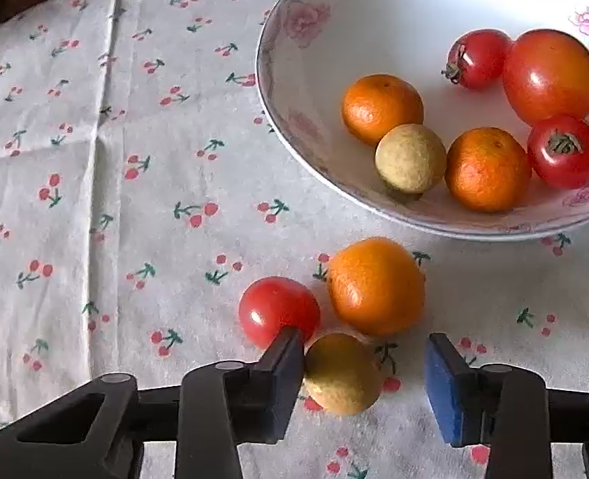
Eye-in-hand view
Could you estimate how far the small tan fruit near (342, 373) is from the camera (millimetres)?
158 mm
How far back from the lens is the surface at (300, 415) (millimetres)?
176 mm
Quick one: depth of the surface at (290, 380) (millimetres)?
125 mm
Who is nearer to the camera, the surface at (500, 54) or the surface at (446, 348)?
The surface at (446, 348)
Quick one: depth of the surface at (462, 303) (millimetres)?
187 mm
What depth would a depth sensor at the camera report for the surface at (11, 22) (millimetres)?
304 mm
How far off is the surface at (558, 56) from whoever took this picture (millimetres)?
178 mm
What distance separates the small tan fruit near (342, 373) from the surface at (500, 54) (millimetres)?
151 mm
